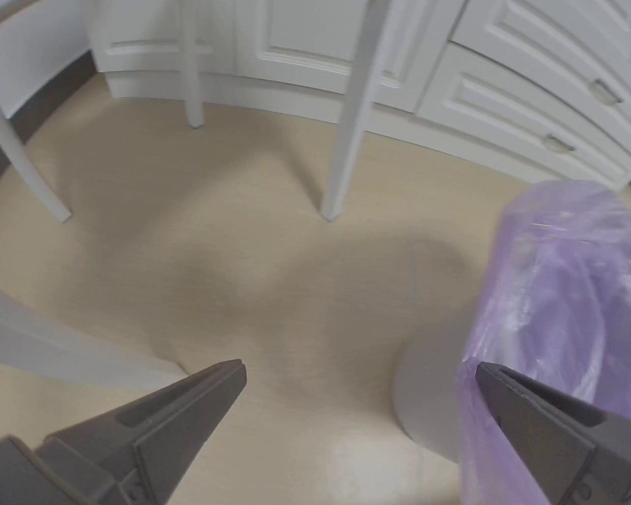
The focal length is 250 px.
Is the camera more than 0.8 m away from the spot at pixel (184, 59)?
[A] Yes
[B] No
B

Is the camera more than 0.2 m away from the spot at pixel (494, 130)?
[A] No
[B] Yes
B

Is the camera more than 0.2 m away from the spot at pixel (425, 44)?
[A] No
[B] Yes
B

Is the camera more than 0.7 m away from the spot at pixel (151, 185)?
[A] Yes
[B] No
B

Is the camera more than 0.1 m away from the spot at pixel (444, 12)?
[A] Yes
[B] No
A

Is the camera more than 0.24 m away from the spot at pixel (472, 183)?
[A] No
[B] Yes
B

